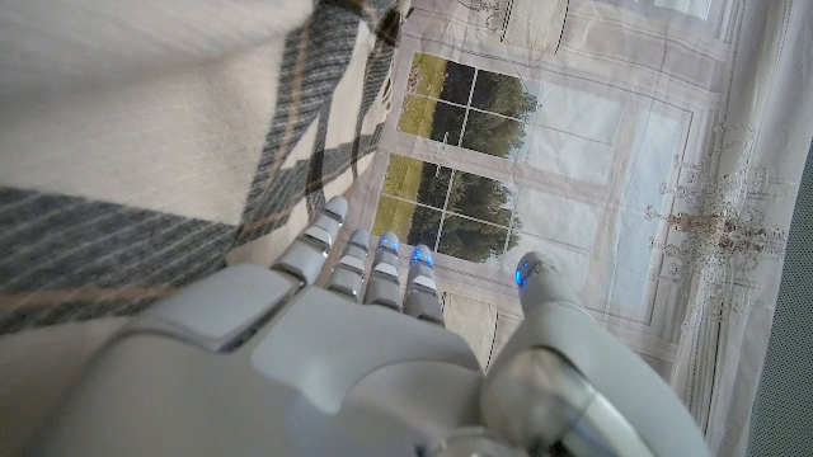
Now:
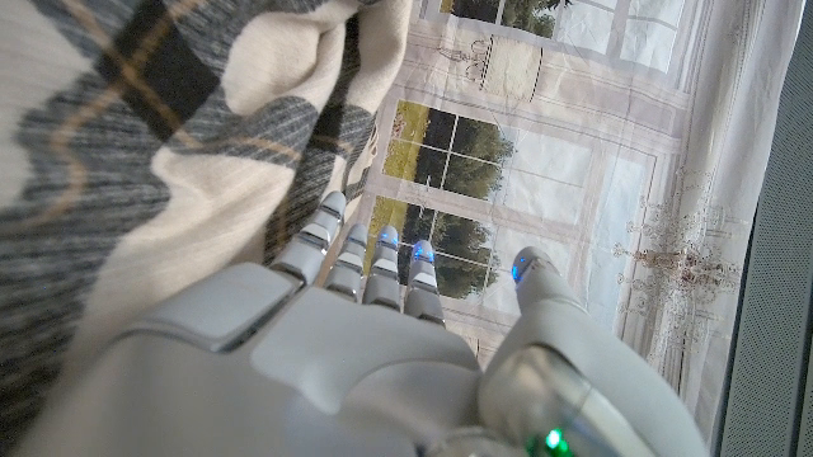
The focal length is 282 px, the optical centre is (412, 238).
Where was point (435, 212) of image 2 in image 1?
[452, 171]
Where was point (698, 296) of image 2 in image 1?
[737, 263]
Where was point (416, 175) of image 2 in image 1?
[432, 132]
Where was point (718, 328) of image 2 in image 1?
[760, 297]
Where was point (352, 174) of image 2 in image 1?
[366, 124]
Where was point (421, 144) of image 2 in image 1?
[438, 98]
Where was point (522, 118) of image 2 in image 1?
[547, 71]
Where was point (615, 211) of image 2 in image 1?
[647, 171]
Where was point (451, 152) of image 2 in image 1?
[470, 108]
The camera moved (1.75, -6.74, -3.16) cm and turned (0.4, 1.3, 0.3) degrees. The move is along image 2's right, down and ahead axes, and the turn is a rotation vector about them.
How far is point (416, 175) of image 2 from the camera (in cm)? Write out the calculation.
Match in image 1: (432, 132)
Lens distortion: small, but non-square pixels can throw off triangulation
Estimated depth ≈ 58.1 cm
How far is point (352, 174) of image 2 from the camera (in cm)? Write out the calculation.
Match in image 1: (366, 124)
Lens distortion: small, but non-square pixels can throw off triangulation
Estimated depth ≈ 49.1 cm
